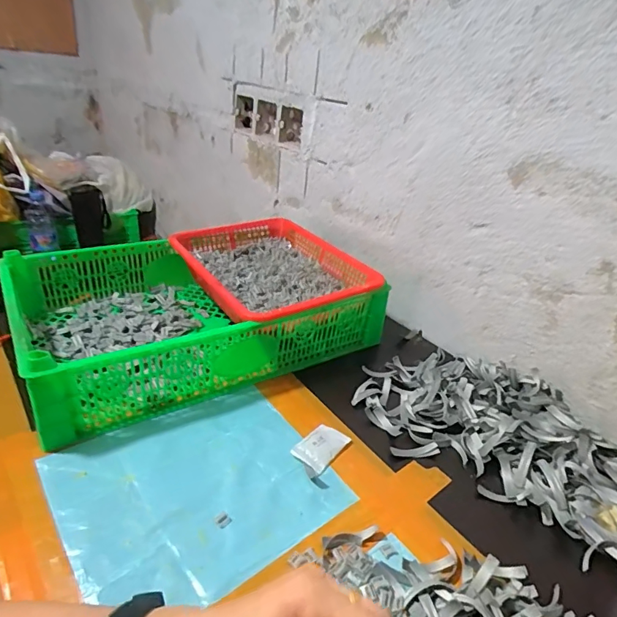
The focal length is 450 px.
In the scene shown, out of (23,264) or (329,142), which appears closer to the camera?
(23,264)

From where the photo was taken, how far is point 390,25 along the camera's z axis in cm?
65.1

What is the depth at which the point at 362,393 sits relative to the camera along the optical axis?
577 millimetres

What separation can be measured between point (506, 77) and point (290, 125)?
0.48 meters

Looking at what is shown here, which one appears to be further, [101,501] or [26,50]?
[26,50]

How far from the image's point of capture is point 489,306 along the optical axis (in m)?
0.64

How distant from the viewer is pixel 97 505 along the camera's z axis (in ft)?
1.32

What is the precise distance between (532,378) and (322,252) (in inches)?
14.29

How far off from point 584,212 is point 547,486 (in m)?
0.31

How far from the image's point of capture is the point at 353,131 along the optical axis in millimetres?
765

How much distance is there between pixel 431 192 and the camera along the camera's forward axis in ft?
2.17

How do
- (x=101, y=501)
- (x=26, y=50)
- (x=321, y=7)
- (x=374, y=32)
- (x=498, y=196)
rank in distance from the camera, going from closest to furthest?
(x=101, y=501)
(x=498, y=196)
(x=374, y=32)
(x=321, y=7)
(x=26, y=50)

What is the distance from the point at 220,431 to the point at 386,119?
1.735 feet

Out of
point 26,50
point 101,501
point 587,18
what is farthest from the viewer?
point 26,50

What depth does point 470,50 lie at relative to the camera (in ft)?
1.89

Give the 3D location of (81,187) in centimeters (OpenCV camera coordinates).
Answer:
(-65.6, -35.0, 129.5)

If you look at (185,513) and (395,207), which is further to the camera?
(395,207)

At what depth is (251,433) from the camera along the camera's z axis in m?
0.51

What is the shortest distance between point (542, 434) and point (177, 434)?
414mm

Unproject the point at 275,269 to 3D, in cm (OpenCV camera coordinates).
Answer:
(-5.5, -6.6, 74.3)

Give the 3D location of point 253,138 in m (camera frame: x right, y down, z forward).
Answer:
(-0.124, -0.382, 1.004)

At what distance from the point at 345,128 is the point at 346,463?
1.842 feet

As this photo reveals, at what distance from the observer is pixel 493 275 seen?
622 mm
